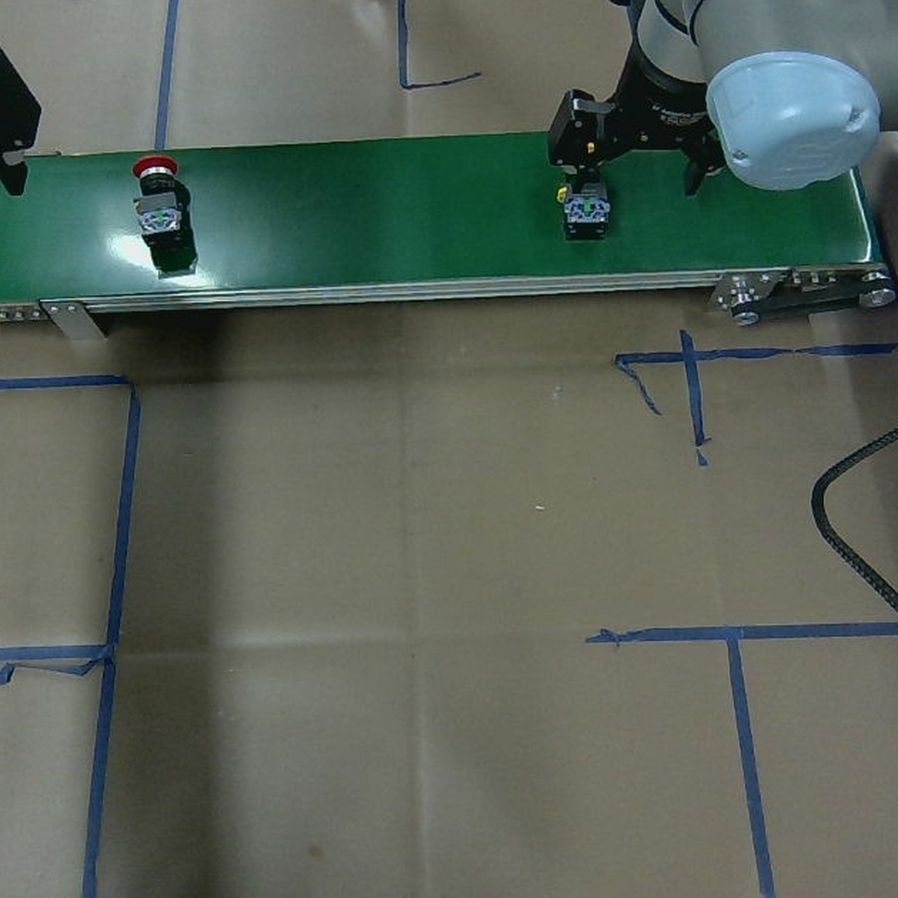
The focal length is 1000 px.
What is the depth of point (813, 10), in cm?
49.6
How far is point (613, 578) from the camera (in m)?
0.798
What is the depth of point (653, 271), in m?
0.838
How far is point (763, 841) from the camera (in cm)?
71.6
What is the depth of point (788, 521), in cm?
80.9
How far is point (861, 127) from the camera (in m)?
0.489
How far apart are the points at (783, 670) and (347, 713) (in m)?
0.336
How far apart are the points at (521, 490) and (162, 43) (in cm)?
61.0
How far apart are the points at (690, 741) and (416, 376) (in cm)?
36.5
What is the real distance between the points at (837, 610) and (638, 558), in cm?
15.4
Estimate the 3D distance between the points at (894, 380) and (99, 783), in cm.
72.9
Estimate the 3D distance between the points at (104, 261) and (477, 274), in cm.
32.3
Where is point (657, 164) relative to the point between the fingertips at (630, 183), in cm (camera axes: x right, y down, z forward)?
3.8, -2.8, 5.8
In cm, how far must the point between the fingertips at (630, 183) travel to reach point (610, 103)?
10.5
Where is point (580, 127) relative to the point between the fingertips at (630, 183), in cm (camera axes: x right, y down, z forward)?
-5.8, -2.3, -8.7
